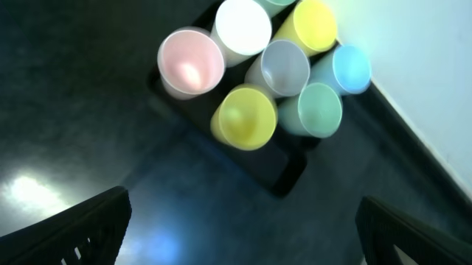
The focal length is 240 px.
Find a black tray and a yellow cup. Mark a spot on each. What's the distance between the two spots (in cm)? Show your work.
Black tray: at (276, 162), depth: about 40.3 cm
Yellow cup: at (243, 125), depth: about 31.5 cm
Offset in the image plane: about 8.4 cm
Depth offset = 40.3 - 31.5 = 8.8 cm
Distance = sqrt(offset in the image plane^2 + depth offset^2) = sqrt(8.4^2 + 8.8^2) = 12.2 cm
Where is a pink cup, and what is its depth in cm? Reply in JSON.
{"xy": [190, 61], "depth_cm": 30.0}
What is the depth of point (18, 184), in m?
0.274
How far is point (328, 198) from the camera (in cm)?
44.1
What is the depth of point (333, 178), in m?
0.449
